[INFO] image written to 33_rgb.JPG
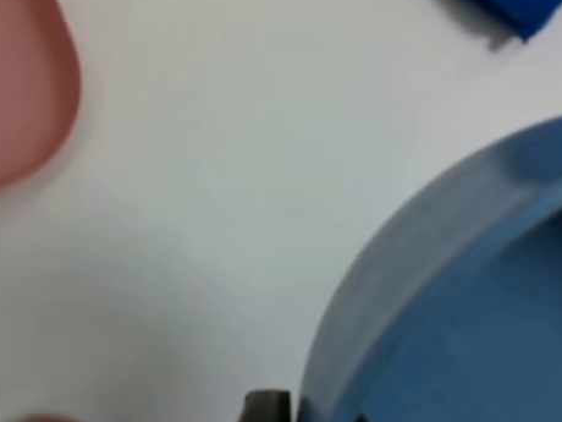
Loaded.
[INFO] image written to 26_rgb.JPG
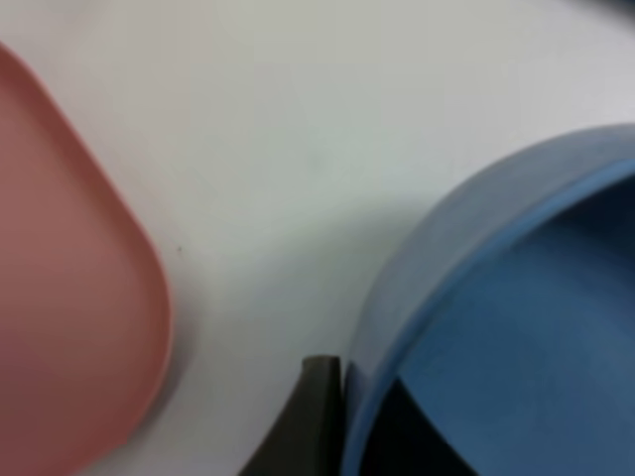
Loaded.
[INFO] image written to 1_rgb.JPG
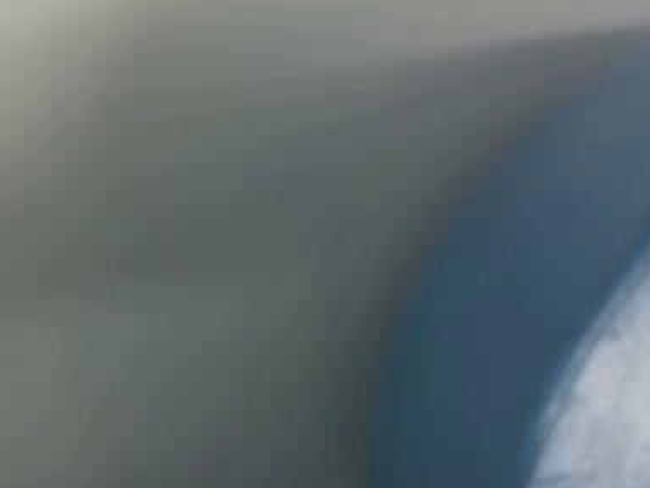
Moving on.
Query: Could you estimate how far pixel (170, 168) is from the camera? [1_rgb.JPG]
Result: ~4.7 inches.
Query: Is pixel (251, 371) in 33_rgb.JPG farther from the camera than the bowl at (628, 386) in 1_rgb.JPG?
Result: Yep.
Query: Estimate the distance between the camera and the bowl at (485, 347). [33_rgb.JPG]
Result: ~5.7 inches.
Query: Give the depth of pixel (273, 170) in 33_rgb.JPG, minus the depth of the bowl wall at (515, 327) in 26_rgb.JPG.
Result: 5.9 inches.
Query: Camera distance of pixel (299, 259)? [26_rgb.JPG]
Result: ~6.4 inches.
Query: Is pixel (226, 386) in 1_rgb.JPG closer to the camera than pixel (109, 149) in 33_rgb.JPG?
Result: Yep.
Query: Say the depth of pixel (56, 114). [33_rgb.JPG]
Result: ~11.3 inches.
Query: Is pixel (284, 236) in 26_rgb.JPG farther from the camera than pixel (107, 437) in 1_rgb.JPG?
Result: Yep.
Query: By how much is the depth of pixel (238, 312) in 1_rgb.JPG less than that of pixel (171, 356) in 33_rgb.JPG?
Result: 6.2 inches.
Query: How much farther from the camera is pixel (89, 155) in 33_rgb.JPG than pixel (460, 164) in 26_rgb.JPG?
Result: 5.0 inches.
